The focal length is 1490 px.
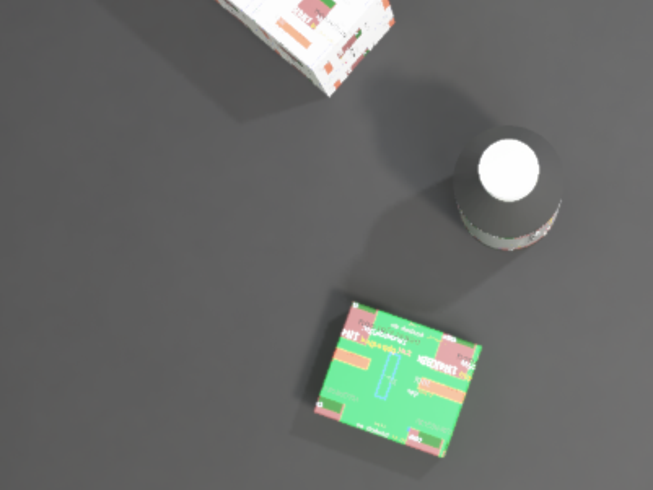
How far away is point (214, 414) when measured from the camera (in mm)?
903

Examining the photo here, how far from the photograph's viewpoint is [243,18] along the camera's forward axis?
2.912 ft

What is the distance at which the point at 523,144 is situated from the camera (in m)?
0.779

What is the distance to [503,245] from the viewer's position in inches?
33.37

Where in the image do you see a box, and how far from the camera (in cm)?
[398, 380], 86.3 cm

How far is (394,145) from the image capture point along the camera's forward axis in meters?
0.905

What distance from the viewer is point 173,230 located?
917 millimetres

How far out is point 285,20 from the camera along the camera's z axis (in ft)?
2.751

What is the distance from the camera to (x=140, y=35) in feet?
3.053
